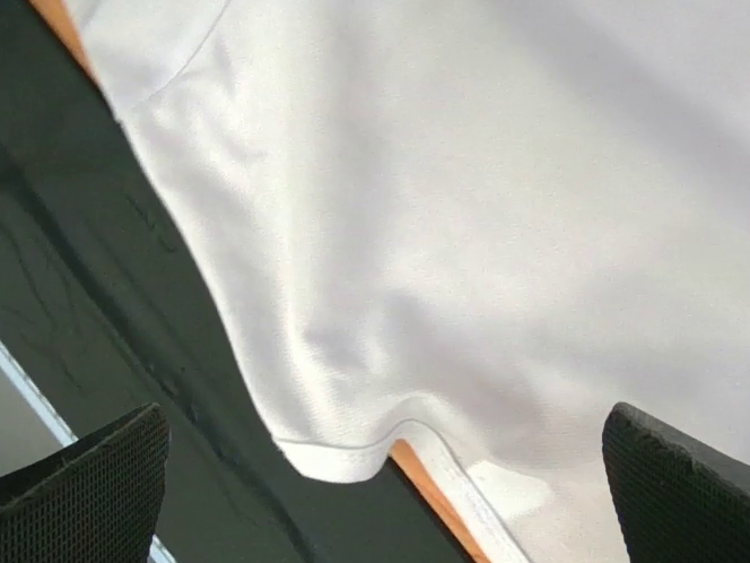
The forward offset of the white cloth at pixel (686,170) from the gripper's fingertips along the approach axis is 95 millimetres.
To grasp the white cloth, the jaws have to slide right.
